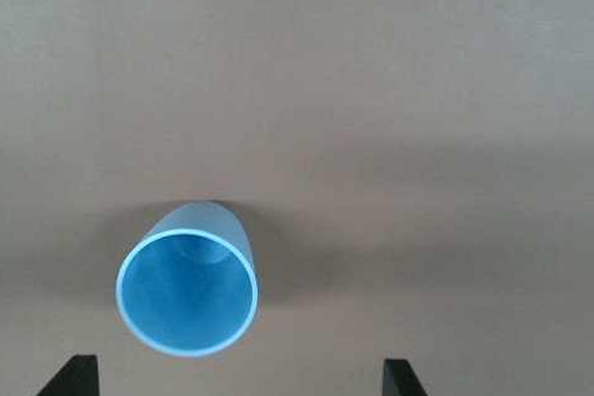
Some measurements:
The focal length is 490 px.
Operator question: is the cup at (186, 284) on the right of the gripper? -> No
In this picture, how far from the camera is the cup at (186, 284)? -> About 13.7 in
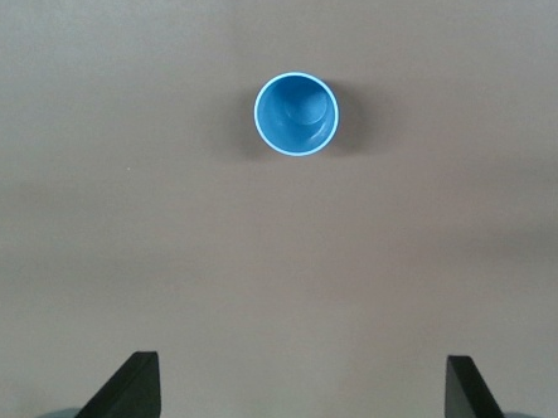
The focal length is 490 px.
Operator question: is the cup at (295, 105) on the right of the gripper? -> No
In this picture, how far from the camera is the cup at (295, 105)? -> About 21.9 in
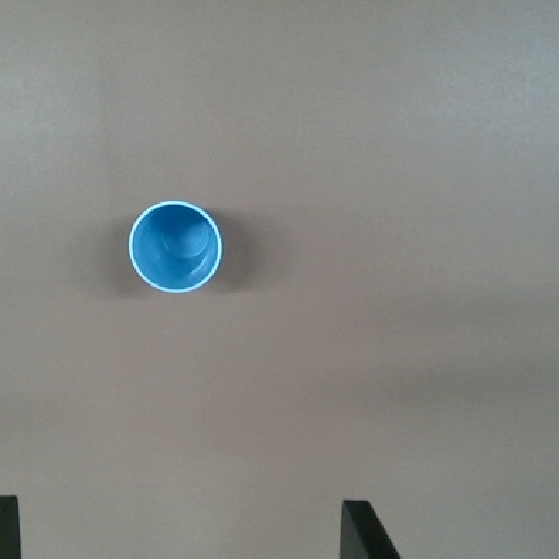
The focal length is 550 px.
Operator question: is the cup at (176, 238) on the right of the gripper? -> No
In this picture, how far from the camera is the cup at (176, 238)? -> About 22.3 in
